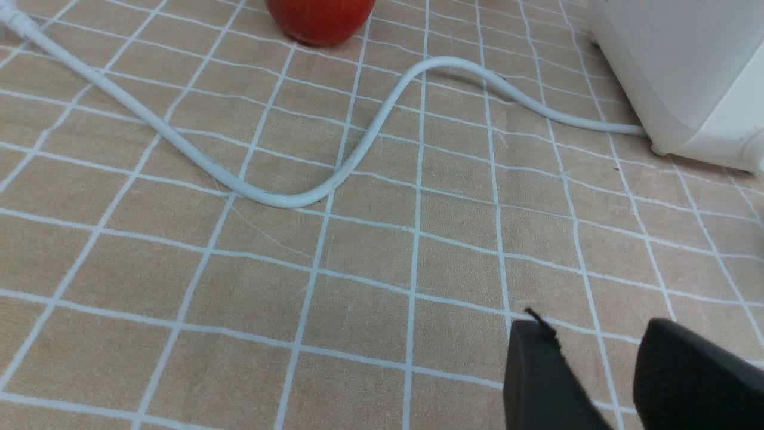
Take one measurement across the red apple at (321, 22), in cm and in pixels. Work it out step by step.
Real size ≈ 5.8 cm
Edge pixels: (276, 22), (363, 22)
Size in pixels = 363 - 276 = 87 px
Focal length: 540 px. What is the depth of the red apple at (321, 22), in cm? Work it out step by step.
Distance = focal length × real size / size in pixels = 540 × 5.8 / 87 = 36.0 cm
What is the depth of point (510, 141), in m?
0.360
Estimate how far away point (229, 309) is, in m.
0.213
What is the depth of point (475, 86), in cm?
39.6
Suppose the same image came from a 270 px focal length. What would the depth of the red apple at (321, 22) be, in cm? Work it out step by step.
Distance = focal length × real size / size in pixels = 270 × 5.8 / 87 = 18.0 cm
